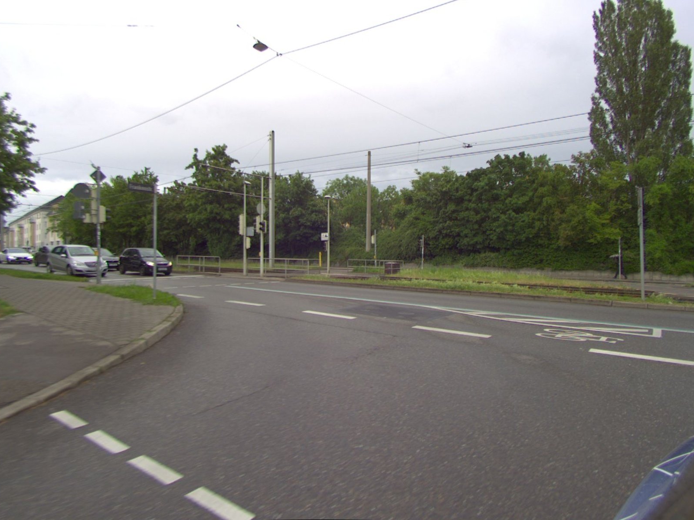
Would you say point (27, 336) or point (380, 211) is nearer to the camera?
point (27, 336)

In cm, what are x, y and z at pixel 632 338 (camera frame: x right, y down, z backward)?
(481, 128, -760)

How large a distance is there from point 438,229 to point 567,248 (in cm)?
1080

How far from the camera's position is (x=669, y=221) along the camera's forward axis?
33.6 metres

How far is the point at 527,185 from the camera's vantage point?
37989 mm

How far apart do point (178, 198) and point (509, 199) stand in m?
32.0

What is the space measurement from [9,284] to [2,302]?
4.89 metres

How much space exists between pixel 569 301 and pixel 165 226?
4117cm

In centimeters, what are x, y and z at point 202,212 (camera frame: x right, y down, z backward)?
(-1378, -437, -4013)

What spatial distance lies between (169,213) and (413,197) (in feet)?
88.6

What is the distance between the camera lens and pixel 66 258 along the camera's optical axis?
837 inches

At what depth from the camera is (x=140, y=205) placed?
52.0 metres

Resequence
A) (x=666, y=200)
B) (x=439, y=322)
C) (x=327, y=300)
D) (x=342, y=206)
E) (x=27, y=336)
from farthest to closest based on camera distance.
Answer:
(x=342, y=206), (x=666, y=200), (x=327, y=300), (x=439, y=322), (x=27, y=336)

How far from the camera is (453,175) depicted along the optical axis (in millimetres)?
42159

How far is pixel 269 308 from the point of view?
34.5 feet

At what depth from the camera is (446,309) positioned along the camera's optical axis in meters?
10.9

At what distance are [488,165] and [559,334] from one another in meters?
37.3

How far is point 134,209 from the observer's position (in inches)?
1979

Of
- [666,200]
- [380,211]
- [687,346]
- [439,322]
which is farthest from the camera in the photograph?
[380,211]

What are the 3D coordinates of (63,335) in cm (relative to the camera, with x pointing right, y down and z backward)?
(-429, 110, -629)

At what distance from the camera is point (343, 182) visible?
65.7 m

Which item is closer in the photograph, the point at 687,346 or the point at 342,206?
the point at 687,346

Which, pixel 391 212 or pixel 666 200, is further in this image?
pixel 391 212
